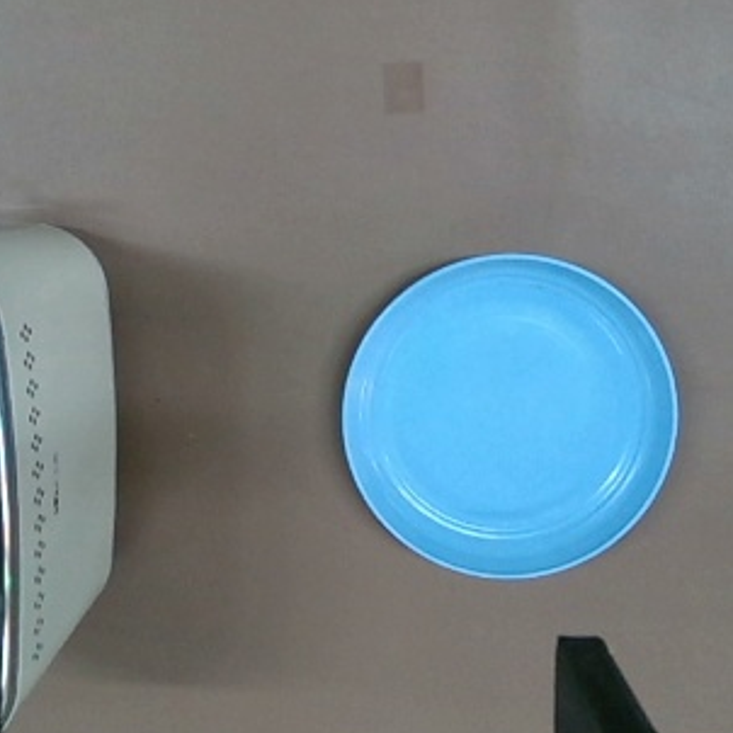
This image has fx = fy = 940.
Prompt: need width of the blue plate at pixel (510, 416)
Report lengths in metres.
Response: ~0.199 m

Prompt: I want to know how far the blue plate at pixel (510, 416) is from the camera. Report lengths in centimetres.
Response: ~57.8 cm

